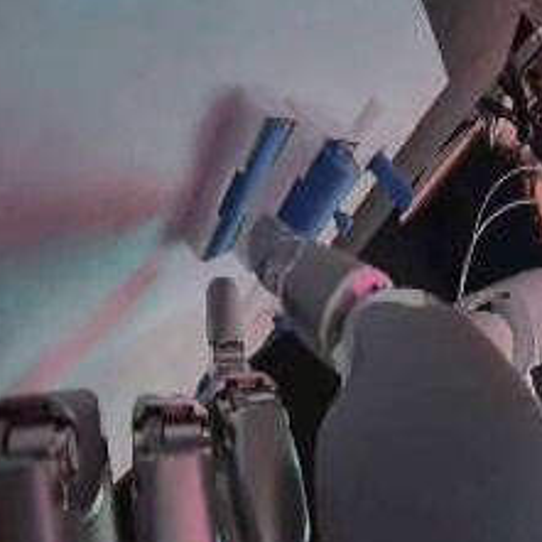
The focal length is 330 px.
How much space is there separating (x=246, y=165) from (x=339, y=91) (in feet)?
0.23

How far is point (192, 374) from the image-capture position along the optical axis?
0.27 metres

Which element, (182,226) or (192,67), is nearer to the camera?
(192,67)

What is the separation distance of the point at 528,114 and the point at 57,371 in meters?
0.97

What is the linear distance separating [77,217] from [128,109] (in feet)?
0.09

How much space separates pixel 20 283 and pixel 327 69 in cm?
12.9

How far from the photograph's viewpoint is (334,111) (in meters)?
0.17

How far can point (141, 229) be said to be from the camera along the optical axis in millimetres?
112

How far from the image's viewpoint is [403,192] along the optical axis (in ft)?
0.79

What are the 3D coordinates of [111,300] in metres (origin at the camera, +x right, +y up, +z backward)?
(-0.062, -0.007, -0.120)

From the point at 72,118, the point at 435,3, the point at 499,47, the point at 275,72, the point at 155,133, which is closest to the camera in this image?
the point at 72,118

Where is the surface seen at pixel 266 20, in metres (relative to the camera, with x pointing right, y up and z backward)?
(-0.003, 0.062, -0.094)

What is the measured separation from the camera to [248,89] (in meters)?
0.11

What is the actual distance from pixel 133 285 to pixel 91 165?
56 millimetres

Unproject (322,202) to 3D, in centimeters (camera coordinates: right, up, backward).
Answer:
(2.3, 2.5, -14.7)

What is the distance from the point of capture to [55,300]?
0.09m

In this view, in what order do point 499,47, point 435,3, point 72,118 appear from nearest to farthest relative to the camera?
point 72,118 < point 435,3 < point 499,47

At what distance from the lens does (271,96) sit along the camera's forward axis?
0.397ft

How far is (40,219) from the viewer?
0.242ft

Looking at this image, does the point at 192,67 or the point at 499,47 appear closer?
the point at 192,67

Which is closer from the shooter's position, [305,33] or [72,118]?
[72,118]

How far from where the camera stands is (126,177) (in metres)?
0.09
